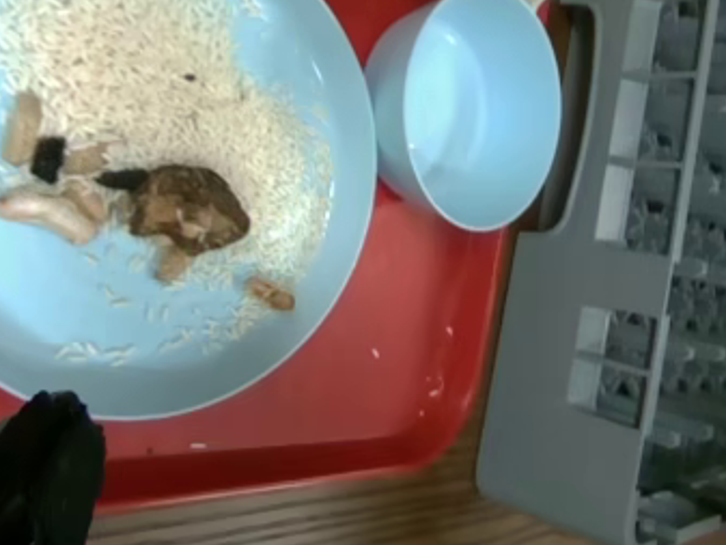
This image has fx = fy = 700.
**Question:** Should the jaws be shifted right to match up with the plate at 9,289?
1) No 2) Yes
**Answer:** 1

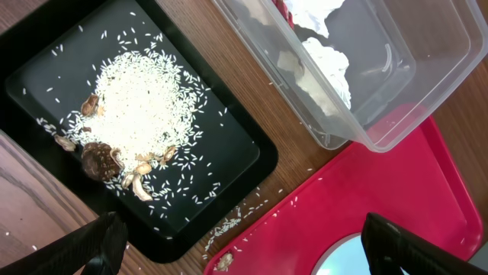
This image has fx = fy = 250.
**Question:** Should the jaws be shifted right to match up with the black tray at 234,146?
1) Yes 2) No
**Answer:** 2

